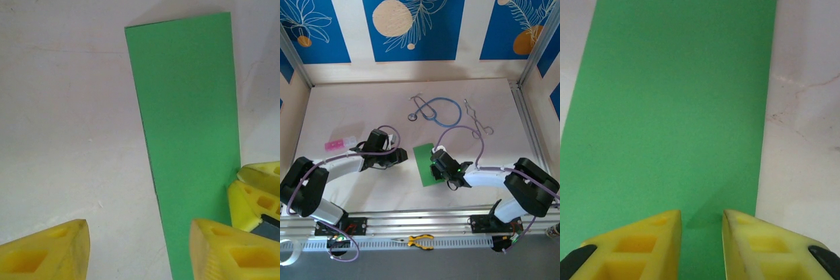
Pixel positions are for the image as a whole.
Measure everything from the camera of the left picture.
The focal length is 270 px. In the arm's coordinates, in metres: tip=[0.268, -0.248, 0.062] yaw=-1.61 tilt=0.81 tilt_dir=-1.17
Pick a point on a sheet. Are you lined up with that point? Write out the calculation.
Sheet: at (189, 141)
Spot straight below the gripper: (72, 197)
Gap right in the image ≈ 0.089 m
Gap up in the image ≈ 0.017 m
Image right, in the arm's axes = (cos(yaw), sin(yaw)) = (cos(-1.61), sin(-1.61)) = (-0.039, -0.999)
Image up, in the arm's axes = (-sin(yaw), cos(yaw)) = (0.999, -0.039)
Move = gap right · image right + gap up · image up = 0.089 · (-0.039, -0.999) + 0.017 · (0.999, -0.039) = (0.014, -0.090) m
New position = tip + move = (0.268, -0.248) + (0.014, -0.090) = (0.282, -0.338) m
Length of the move = √(0.014² + (-0.090)²) = 0.091 m
Lined up (within 0.02 m)? 0.091 ≥ 0.02, so no
